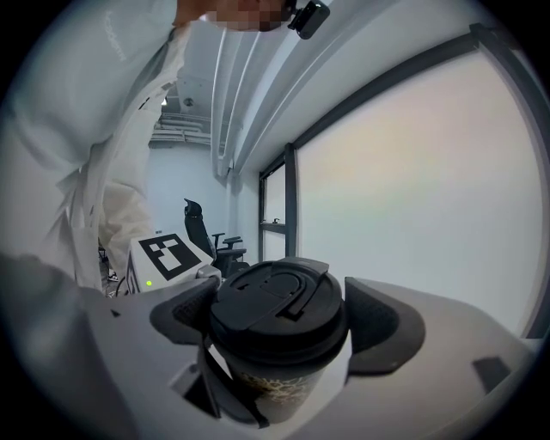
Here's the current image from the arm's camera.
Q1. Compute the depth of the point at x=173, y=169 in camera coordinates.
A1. 230.8 cm

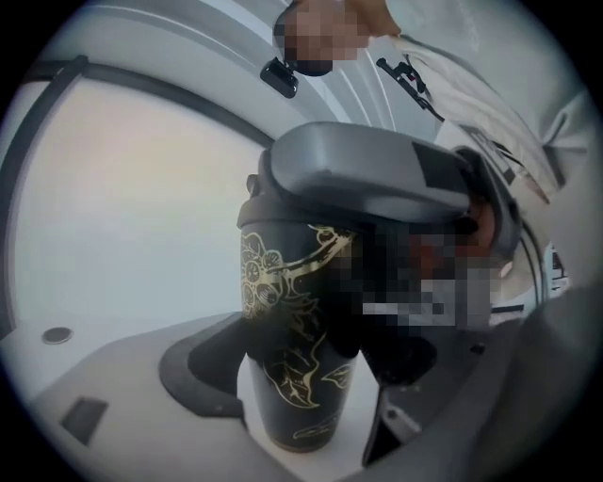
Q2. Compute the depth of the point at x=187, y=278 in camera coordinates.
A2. 54.6 cm

